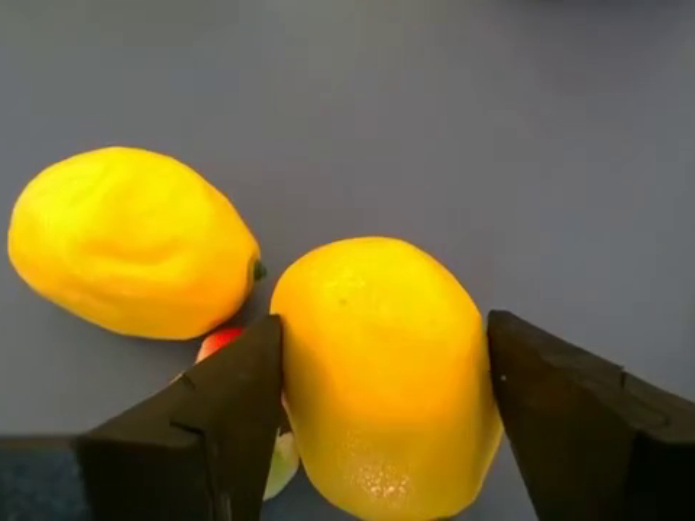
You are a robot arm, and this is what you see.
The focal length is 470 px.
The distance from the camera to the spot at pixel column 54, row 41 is 20 cm.
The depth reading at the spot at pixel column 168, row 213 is 11 cm.
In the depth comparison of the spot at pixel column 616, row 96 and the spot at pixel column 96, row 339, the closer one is the spot at pixel column 96, row 339.
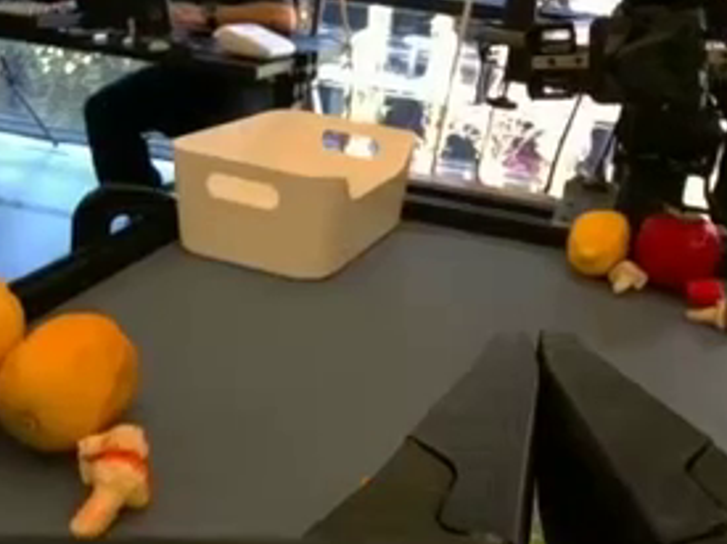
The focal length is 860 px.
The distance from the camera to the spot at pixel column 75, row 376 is 40 cm.
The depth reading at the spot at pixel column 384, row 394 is 49 cm.
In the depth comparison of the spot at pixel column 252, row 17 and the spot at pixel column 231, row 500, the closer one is the spot at pixel column 231, row 500.
